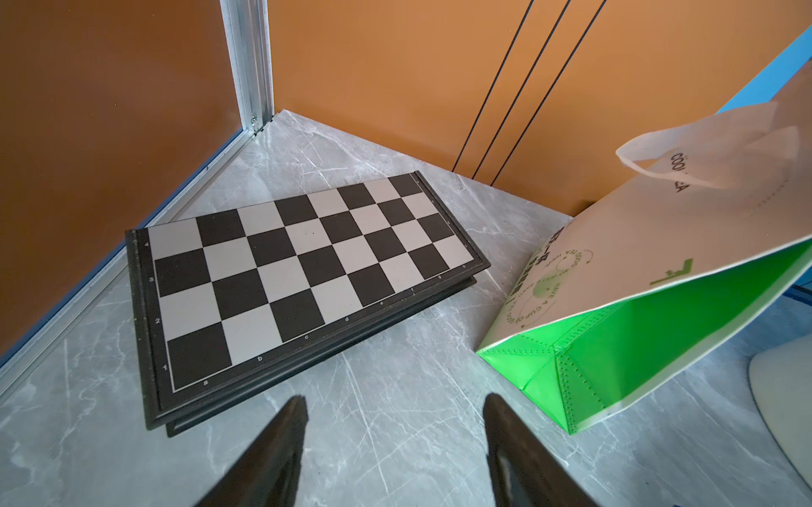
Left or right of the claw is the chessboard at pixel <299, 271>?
left

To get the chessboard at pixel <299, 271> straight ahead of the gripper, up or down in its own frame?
down

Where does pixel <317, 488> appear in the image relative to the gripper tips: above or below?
below

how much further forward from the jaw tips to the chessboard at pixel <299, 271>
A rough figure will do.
16 cm

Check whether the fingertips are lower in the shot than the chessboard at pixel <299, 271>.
yes

